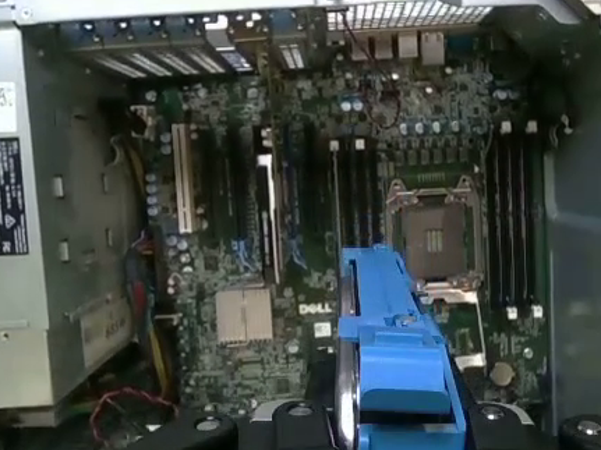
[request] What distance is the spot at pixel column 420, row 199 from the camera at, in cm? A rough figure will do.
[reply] 44 centimetres from the camera.
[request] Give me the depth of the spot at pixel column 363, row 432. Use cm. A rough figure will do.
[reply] Looks like 11 centimetres.
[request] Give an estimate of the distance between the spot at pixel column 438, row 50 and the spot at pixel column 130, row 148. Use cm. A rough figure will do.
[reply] 25 centimetres or so.
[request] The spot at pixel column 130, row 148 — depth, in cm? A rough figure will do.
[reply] Somewhere near 44 centimetres.
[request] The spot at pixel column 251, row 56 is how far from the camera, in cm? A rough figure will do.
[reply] I'd estimate 38 centimetres.
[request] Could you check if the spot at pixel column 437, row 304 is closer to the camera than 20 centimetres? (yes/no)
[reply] no
